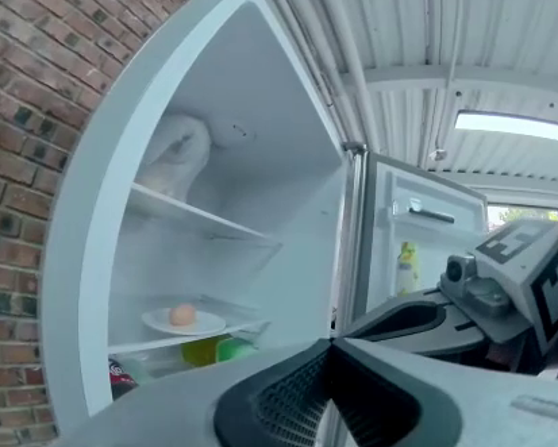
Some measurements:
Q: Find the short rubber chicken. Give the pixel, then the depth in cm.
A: Not in view.
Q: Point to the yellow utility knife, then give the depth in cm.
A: No yellow utility knife in view.
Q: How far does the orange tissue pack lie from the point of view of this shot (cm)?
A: Not in frame.
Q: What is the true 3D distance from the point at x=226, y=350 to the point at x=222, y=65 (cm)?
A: ~56.4 cm.
